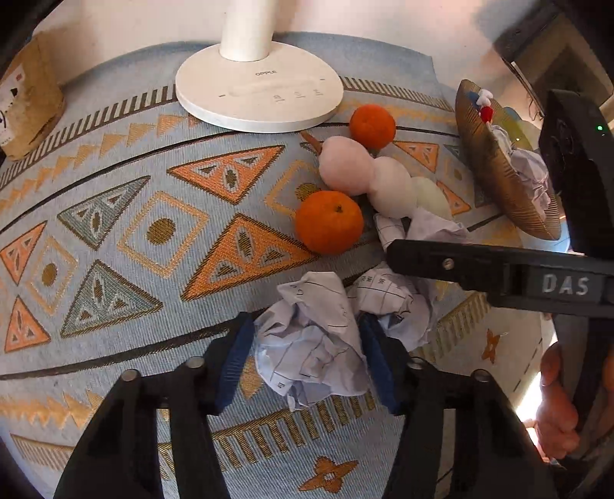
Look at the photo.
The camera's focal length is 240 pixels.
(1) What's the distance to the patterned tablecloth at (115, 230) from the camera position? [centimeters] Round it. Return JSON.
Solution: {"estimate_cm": 11}
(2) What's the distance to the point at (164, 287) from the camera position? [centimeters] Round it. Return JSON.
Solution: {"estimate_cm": 12}
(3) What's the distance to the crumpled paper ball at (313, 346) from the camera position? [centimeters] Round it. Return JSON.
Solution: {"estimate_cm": 10}
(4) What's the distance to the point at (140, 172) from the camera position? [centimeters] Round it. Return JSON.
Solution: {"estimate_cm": 13}
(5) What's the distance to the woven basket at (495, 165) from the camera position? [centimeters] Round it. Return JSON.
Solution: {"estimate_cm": 18}
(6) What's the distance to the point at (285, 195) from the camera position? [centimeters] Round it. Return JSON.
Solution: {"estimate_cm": 15}
